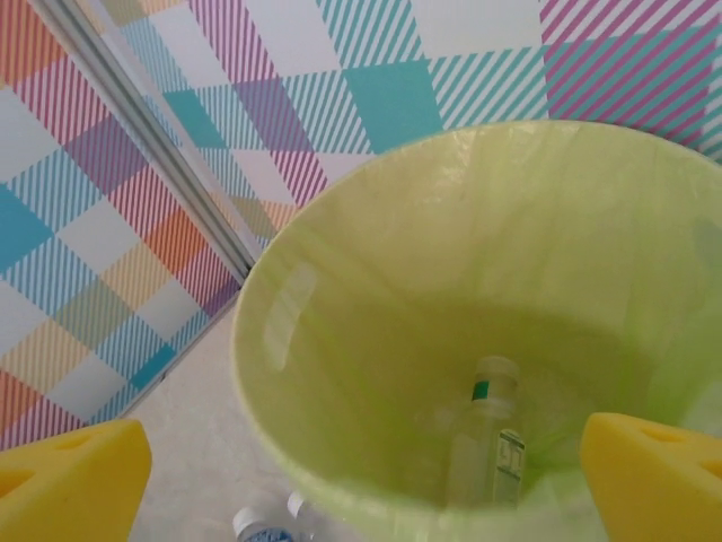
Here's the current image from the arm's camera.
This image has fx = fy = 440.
The bottle at 249,524 lies roughly 42cm from the fingertips.
To be level with the bin at 553,245, the gripper must still advance 23cm.
The left/right displacement of the bin at 553,245 relative to the tool tip is 14cm to the right.
